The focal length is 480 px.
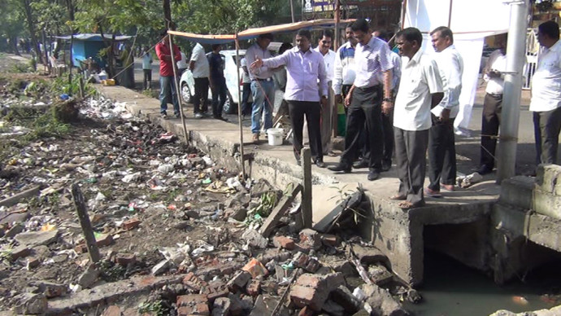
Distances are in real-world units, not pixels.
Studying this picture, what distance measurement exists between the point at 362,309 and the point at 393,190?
138 centimetres

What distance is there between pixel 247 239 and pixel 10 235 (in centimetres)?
264

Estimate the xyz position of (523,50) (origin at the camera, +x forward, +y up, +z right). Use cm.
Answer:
(482, 107, 242)

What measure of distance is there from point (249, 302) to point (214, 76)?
5.95 meters

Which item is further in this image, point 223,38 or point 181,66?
point 181,66

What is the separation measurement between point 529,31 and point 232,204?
10372 millimetres

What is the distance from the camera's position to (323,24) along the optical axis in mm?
6039

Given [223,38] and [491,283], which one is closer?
[491,283]

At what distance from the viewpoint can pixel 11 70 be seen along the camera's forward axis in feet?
83.8

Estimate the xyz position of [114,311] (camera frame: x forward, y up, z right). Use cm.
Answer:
(380, -120, -131)

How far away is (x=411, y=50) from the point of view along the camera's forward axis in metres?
4.36

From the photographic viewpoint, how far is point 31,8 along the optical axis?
2955 centimetres

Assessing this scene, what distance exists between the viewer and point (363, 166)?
231 inches

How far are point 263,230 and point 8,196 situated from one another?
142 inches

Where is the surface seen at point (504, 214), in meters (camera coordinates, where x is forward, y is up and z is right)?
(4.61, -0.54, 2.13)

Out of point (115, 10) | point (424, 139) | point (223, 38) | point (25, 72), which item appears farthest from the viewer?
point (25, 72)

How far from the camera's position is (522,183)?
14.8ft

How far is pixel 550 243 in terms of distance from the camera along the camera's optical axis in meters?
4.26

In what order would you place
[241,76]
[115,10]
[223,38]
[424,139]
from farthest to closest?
1. [115,10]
2. [241,76]
3. [223,38]
4. [424,139]

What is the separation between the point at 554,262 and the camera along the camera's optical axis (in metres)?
5.11

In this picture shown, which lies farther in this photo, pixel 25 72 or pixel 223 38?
pixel 25 72

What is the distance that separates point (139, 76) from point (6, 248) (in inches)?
807

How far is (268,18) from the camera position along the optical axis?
695 inches
